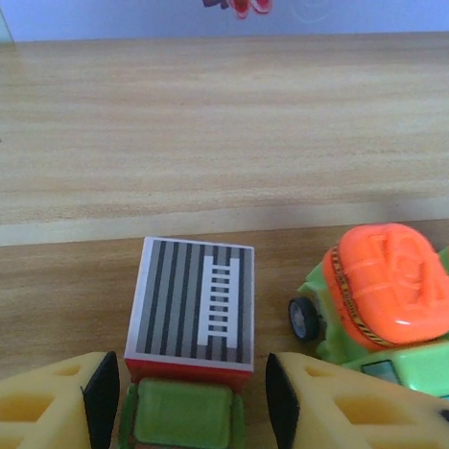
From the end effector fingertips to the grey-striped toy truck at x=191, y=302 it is 0.019 m.
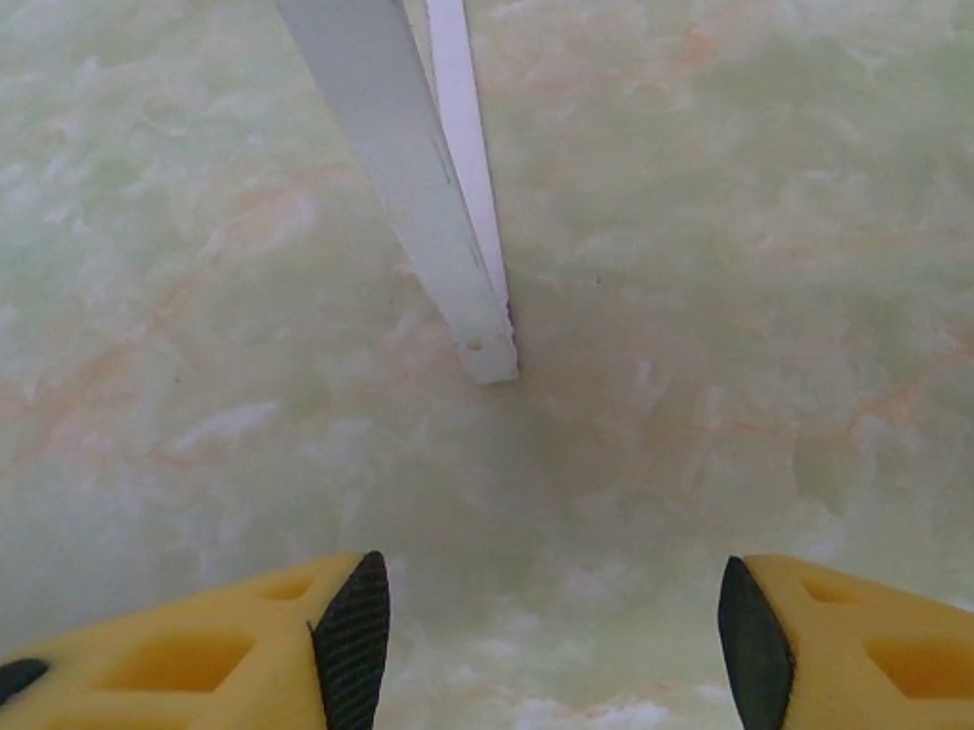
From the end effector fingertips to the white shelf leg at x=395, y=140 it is 0.055 m.
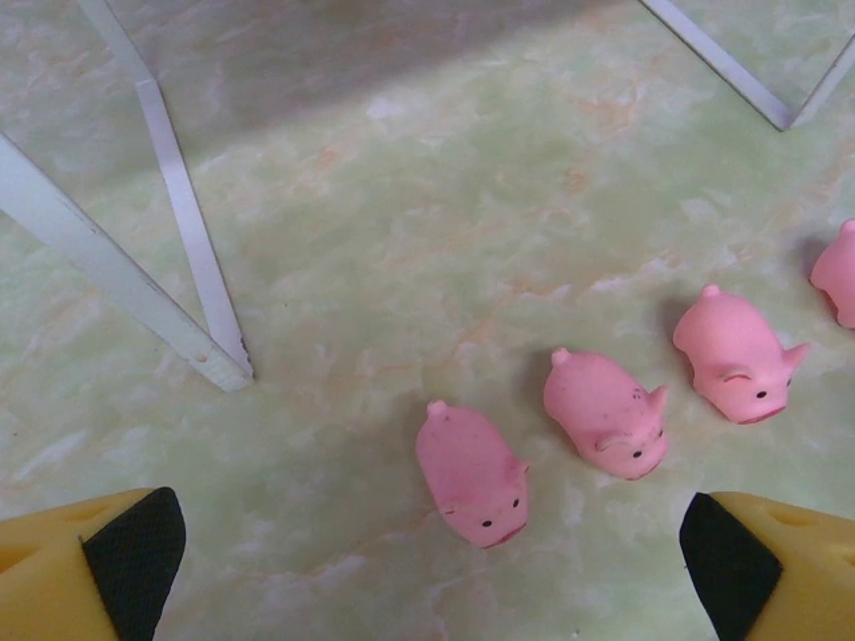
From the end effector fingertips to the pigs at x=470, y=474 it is 0.075 m.
